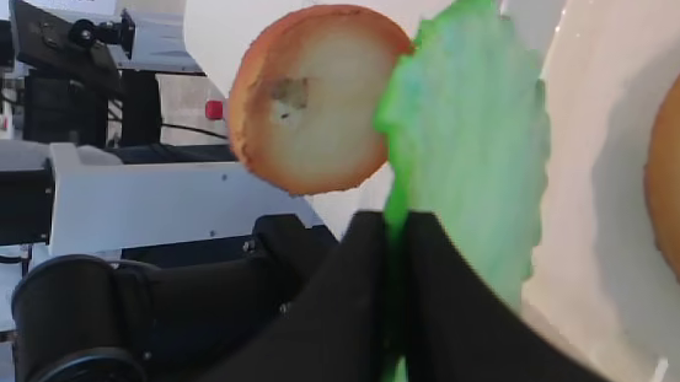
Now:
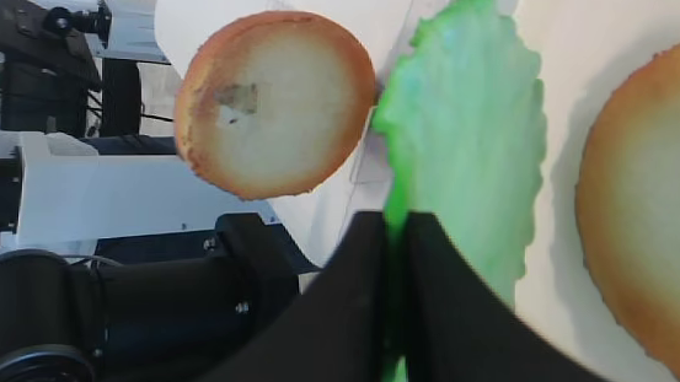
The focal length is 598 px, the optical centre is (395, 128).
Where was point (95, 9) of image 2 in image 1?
[118, 20]
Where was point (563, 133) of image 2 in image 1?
[626, 115]
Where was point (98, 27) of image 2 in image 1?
[123, 38]
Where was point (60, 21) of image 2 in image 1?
[85, 33]
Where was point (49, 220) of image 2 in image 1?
[81, 229]
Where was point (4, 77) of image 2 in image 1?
[26, 93]
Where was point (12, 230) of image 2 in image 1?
[45, 241]
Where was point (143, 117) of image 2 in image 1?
[163, 127]
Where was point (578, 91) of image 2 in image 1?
[641, 72]
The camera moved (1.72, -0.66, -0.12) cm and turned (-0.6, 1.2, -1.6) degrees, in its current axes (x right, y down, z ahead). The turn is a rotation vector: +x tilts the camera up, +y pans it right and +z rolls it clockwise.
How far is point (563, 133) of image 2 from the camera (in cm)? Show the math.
In image 1: (626, 115)
Lens distortion: small
With the camera's turn undone = (626, 115) rotated by (0.6, -1.2, 1.6) degrees = (612, 115)
Disparity in x = 612 - 563 = 49 px
Pixels from centre = 612 - 395 = 217 px
Depth = (focal length × move right - pixels from centre × move ahead) / disparity = (598 × 1.72 - 217 × (-0.12)) / 49 = (1028.56 - (-26.04)) / 49 = 1054.6 / 49 = 21.5 cm
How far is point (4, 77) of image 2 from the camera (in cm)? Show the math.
In image 1: (26, 93)
Lens distortion: small
With the camera's turn undone = (26, 93) rotated by (0.6, -1.2, 1.6) degrees = (9, 76)
Disparity in x = 9 - 4 = 5 px, too small to triangulate
Estimated depth ≈ 203.8 cm
